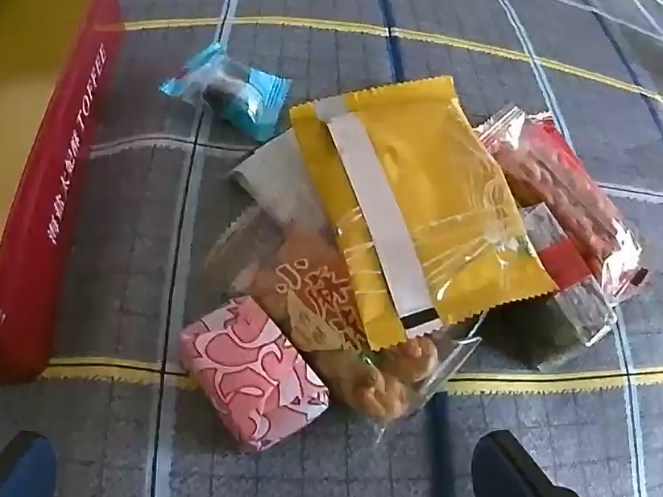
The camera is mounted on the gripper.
Query: If a printer prints this photo starting from its bottom edge, which of the long yellow foil pouch at (434,243) or the pink candy at (255,378) gets printed first?
Result: The pink candy.
Query: If I'm facing the camera, should I look to my left or right of the pink candy at (255,378) to find the long yellow foil pouch at (434,243)?
Result: Left.
Query: If you numbered the long yellow foil pouch at (434,243) and the pink candy at (255,378) from left to right, which would get number 1: the long yellow foil pouch at (434,243) or the pink candy at (255,378)?
Result: The pink candy.
